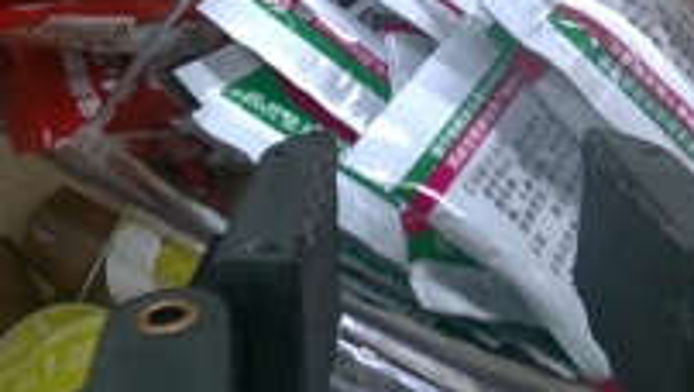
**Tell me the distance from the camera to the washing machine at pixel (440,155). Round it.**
I don't see the washing machine anywhere in the frame.

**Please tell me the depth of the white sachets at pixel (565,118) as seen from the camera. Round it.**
14 centimetres

